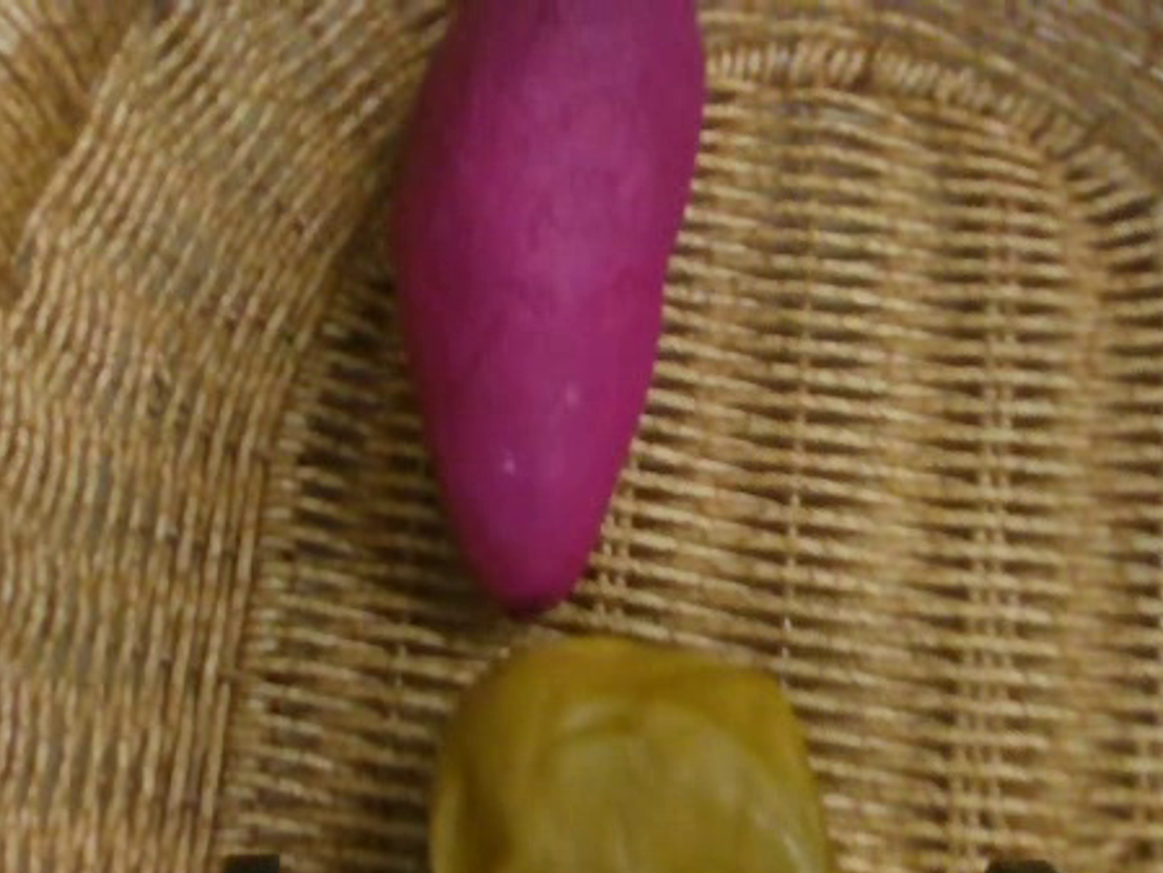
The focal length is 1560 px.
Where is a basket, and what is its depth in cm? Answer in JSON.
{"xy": [146, 620], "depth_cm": 26.1}
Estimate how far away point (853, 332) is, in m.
0.270
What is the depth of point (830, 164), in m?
0.278
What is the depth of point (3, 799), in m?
0.238
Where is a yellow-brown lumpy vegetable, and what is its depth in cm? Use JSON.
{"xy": [635, 869], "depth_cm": 20.3}
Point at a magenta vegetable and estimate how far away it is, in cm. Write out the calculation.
Location: (545, 192)
Endpoints: (394, 261), (660, 316)
Span in pixels = √((660 - 394)² + (316 - 261)²) = 272 px
Physical span ≈ 4.2 cm
Distance from the camera = focal length · physical span / span in pixels = 1560 · 4.2 / 272 = 24.1 cm
